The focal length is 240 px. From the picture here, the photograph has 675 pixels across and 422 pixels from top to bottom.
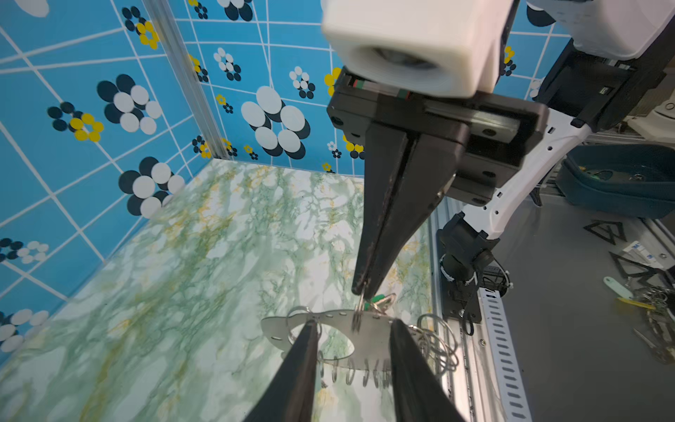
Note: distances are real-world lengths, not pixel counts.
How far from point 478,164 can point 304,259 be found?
1.530 ft

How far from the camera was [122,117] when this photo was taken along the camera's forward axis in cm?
54.2

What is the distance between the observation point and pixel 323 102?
673 millimetres

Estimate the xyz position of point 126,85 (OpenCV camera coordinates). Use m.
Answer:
(-0.521, -0.237, 0.540)

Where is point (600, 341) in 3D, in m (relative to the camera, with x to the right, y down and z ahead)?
(0.442, 0.245, 0.418)

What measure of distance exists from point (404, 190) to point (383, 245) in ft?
0.083

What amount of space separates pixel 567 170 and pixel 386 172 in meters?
0.803

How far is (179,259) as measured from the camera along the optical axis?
0.528m

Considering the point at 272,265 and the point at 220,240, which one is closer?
the point at 272,265

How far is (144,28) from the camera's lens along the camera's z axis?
21.92 inches

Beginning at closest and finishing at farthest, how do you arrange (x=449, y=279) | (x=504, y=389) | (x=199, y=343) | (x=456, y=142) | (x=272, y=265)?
(x=456, y=142) → (x=504, y=389) → (x=199, y=343) → (x=449, y=279) → (x=272, y=265)

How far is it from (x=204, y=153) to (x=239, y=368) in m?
0.647

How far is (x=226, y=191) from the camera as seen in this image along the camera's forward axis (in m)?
0.684

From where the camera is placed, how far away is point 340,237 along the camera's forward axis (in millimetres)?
575

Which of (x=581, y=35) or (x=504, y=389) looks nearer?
(x=581, y=35)

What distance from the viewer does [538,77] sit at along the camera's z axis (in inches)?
20.70

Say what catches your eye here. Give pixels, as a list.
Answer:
- small green key (378,298)

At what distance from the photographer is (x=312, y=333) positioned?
83mm
